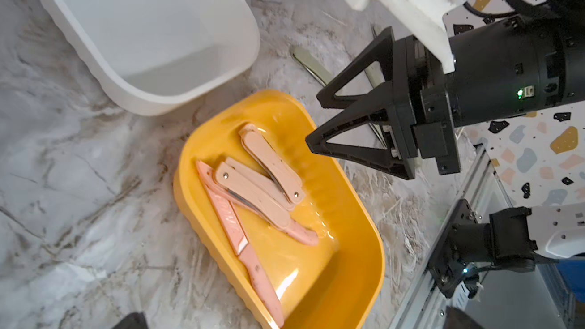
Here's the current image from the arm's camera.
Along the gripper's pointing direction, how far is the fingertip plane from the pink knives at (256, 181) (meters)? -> Along the tool axis, the pink knives at (256, 181) sit beyond the tool tip by 0.225 metres.
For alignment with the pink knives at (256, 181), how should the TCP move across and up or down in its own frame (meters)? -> Aligning the claw with the pink knives at (256, 181) in the gripper's frame takes 0.044 metres to the left and 0.089 metres down.
